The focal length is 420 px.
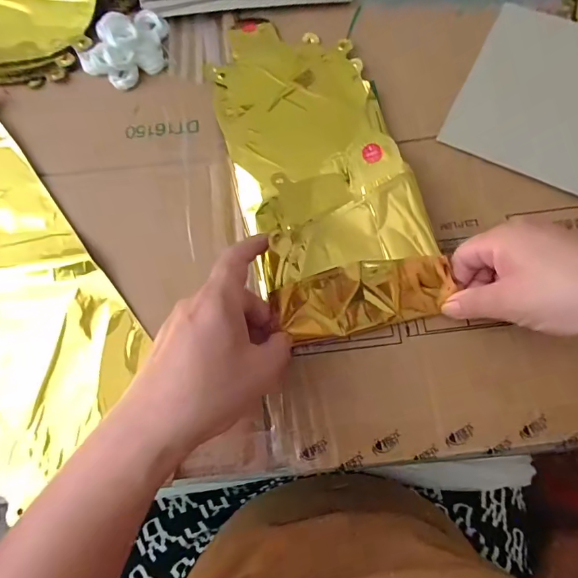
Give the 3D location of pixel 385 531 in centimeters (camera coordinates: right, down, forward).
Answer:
(7.2, 18.1, 31.3)

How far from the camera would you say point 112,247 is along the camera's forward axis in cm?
33.2

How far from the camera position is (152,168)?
0.357 meters

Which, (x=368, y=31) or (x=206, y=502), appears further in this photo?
(x=206, y=502)

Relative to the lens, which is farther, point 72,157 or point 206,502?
point 206,502

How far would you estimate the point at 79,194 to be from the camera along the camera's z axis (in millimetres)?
352

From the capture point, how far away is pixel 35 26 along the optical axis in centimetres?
39.4

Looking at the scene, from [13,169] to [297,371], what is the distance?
291mm

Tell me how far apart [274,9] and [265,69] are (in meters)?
0.073

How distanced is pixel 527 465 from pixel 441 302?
283 millimetres

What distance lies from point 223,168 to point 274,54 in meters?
0.120

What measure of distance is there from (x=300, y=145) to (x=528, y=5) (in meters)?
0.254

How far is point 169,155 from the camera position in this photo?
362 millimetres

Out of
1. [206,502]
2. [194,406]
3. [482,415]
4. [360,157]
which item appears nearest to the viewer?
[194,406]

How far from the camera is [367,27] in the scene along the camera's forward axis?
38.8 centimetres

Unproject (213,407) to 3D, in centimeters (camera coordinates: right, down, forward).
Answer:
(-4.1, 6.4, 22.9)

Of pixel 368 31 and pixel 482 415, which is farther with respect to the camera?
pixel 368 31

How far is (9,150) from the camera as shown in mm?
357

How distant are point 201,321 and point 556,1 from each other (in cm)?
43.8

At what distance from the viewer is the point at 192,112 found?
0.372 m

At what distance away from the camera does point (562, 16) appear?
1.266 feet

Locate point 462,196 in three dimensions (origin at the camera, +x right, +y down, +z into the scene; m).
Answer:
(0.140, -0.075, 0.340)

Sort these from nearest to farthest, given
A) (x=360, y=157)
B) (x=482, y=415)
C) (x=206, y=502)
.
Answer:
(x=482, y=415) → (x=360, y=157) → (x=206, y=502)
